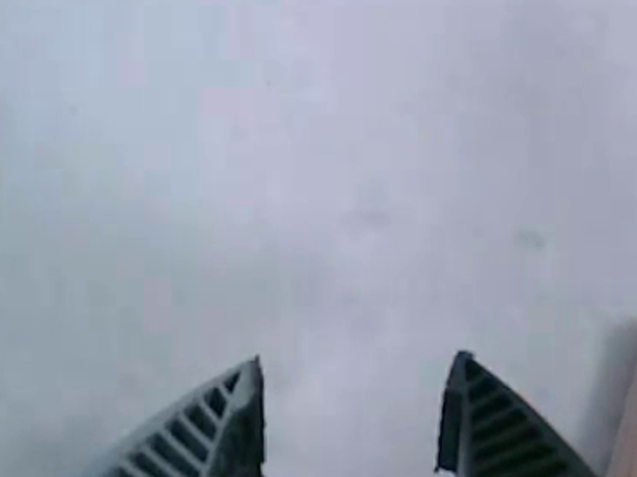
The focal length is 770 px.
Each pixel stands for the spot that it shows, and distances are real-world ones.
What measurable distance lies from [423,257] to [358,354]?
2.5cm

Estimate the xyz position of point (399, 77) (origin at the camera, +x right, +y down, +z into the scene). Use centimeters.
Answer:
(1.8, -3.6, 17.2)

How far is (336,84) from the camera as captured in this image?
171mm

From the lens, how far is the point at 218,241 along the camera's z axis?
0.529 ft

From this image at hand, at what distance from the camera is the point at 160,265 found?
6.25 inches

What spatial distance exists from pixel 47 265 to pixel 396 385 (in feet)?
0.248

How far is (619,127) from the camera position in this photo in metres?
0.175

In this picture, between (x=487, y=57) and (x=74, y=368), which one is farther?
(x=487, y=57)

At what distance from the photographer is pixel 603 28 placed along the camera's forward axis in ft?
0.590

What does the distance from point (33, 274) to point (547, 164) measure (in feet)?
0.367

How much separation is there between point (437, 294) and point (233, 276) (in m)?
0.043

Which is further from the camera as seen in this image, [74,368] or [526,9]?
[526,9]

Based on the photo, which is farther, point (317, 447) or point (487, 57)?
point (487, 57)

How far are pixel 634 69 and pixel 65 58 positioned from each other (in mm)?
127

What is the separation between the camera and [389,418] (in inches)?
6.21

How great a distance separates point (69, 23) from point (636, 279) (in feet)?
0.441

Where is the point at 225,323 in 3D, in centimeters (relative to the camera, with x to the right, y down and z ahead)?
(-1.9, 1.8, 15.8)

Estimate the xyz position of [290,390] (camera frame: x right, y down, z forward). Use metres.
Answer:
(-0.006, 0.031, 0.157)

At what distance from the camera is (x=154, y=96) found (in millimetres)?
166

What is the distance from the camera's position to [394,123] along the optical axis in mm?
170

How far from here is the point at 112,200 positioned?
161 millimetres
